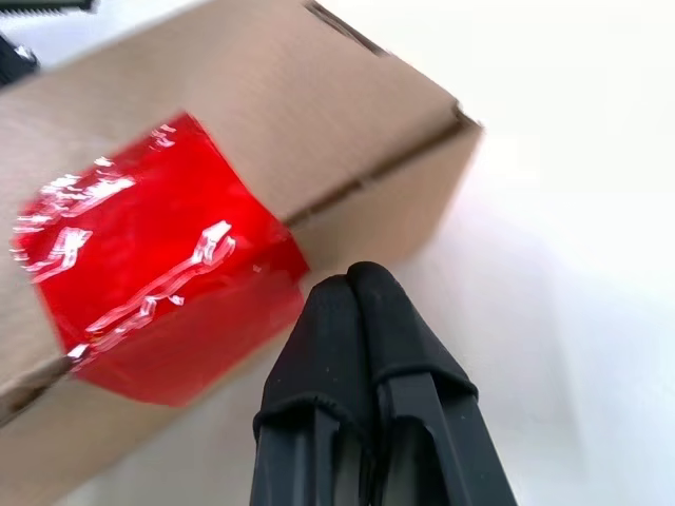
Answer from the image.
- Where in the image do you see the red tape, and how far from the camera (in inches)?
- <159, 286>, 3.0 in
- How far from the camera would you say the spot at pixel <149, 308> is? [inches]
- Roughly 2.9 in
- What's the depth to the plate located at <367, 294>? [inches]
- This photo doesn't show any plate.
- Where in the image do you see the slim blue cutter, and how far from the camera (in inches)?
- There isn't a slim blue cutter in this view.
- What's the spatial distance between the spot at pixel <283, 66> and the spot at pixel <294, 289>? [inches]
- Roughly 2.1 in
